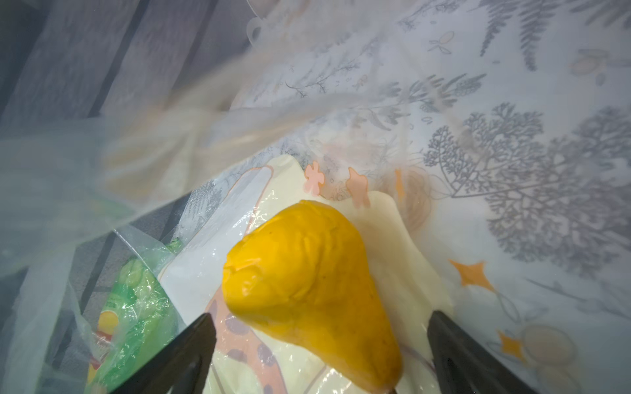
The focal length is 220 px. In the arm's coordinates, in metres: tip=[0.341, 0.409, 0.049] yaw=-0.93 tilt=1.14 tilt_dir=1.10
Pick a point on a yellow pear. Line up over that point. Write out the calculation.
Yellow pear: pixel (307, 280)
Spot straight below the gripper: (319, 324)
Gap right in the picture ≈ 0.012 m (measured in the arm's xy plane; from this camera angle, the point appears left of the landing spot)
Gap up in the picture ≈ 0.014 m
Picture right, in the arm's axes = (cos(yaw), sin(yaw)) = (cos(-0.93), sin(-0.93)) = (0.598, -0.802)
Picture up, in the arm's axes = (-sin(yaw), cos(yaw)) = (0.802, 0.598)
Move = gap right × picture right + gap up × picture up = 0.012 × (0.598, -0.802) + 0.014 × (0.802, 0.598) = (0.018, -0.001) m
Goal = tip + move = (0.341, 0.409) + (0.018, -0.001) = (0.359, 0.408) m
Distance to move = √(0.018² + (-0.001)²) = 0.018 m
Lined up to begin with (within 0.02 m)? 0.018 < 0.02, so yes
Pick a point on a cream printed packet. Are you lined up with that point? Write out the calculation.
Cream printed packet: pixel (393, 232)
Spot straight below the gripper: (319, 324)
Gap right in the picture ≈ 0.023 m
Gap up in the picture ≈ 0.043 m
Picture right, in the arm's axes = (cos(yaw), sin(yaw)) = (cos(-0.93), sin(-0.93)) = (0.598, -0.802)
Picture up, in the arm's axes = (-sin(yaw), cos(yaw)) = (0.802, 0.598)
Move = gap right × picture right + gap up × picture up = 0.023 × (0.598, -0.802) + 0.043 × (0.802, 0.598) = (0.048, 0.007) m
Goal = tip + move = (0.341, 0.409) + (0.048, 0.007) = (0.389, 0.416) m
Distance to move = √(0.048² + 0.007²) = 0.049 m
Lined up (within 0.02 m)? 0.049 ≥ 0.02, so no
